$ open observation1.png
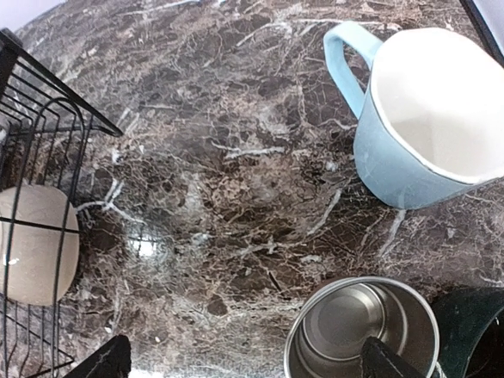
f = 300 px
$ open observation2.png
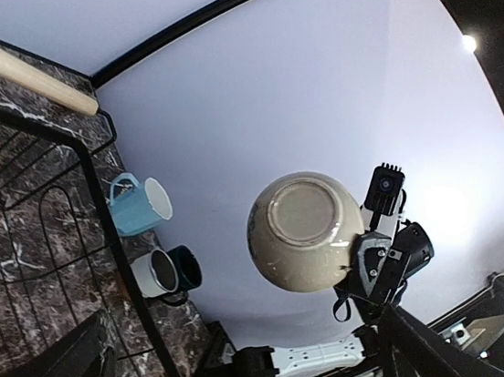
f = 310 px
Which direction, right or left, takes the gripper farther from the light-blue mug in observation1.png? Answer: Left.
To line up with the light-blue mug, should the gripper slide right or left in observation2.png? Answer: Left.
